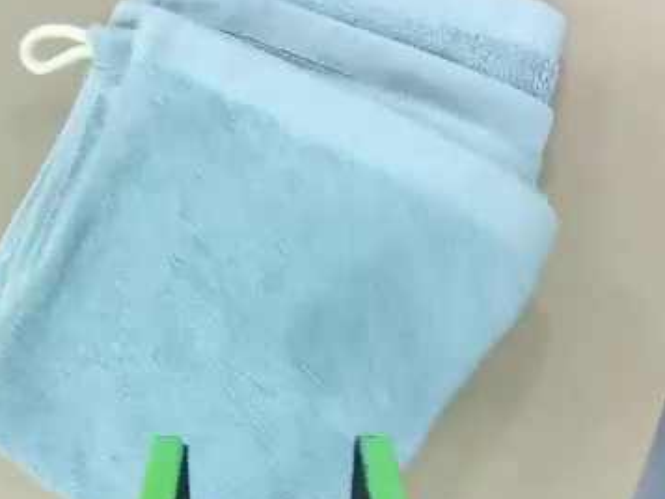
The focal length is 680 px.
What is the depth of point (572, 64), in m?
0.239
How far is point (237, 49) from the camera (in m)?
0.237
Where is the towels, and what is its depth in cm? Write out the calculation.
Position in the image: (269, 209)
Opposite edges: (51, 152), (491, 347)
Apparent size = sqrt((491 - 51)**2 + (347 - 152)**2) = 481 px
Actual size ~ 17.9 cm
Depth = focal length * actual size / apparent size = 680 * 17.9 / 481 = 25.3 cm
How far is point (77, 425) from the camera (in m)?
0.247
